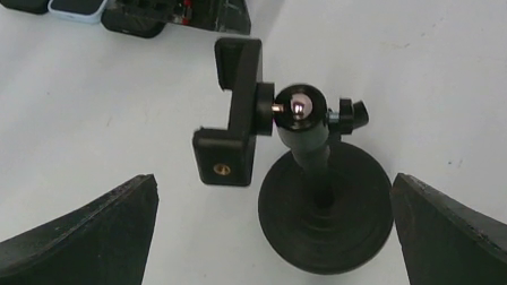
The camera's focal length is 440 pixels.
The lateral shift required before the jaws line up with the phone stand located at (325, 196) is 3.8 centimetres right.
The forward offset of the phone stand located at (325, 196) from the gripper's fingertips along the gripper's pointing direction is 9.6 centimetres.
